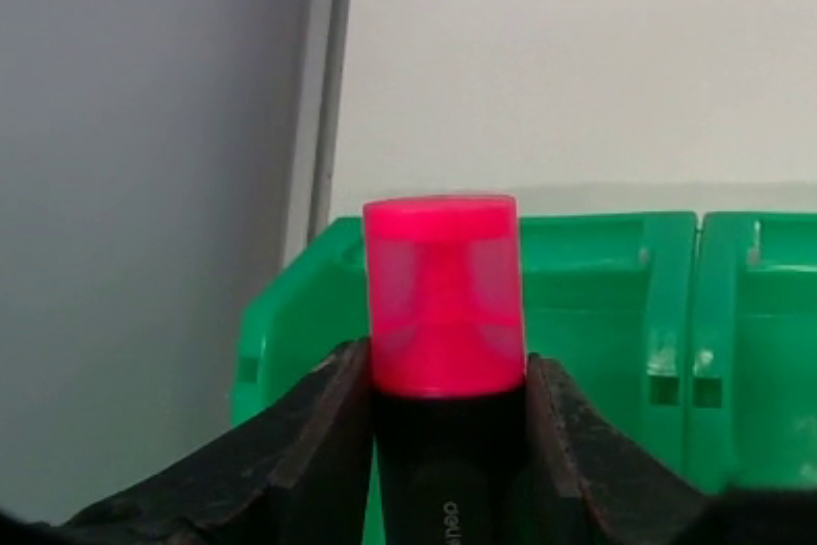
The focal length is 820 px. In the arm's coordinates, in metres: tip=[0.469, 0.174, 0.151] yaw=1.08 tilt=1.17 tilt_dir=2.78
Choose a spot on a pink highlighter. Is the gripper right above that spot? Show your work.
Pink highlighter: at (442, 322)
Spot straight below the gripper: (448, 373)
Error right in the image ≈ 0.005 m
Error up in the image ≈ 0.006 m
Image right, in the arm's axes = (cos(yaw), sin(yaw)) = (cos(1.08), sin(1.08)) = (0.471, 0.882)
Image up, in the arm's axes = (-sin(yaw), cos(yaw)) = (-0.882, 0.471)
Move = error right × image right + error up × image up = 0.005 × (0.471, 0.882) + 0.006 × (-0.882, 0.471) = (-0.003, 0.007) m
Goal = tip + move = (0.469, 0.174) + (-0.003, 0.007) = (0.466, 0.181) m
Length of the move = √((-0.003)² + 0.007²) = 0.008 m
Lined up (within 0.02 m)? 0.008 < 0.02, so yes
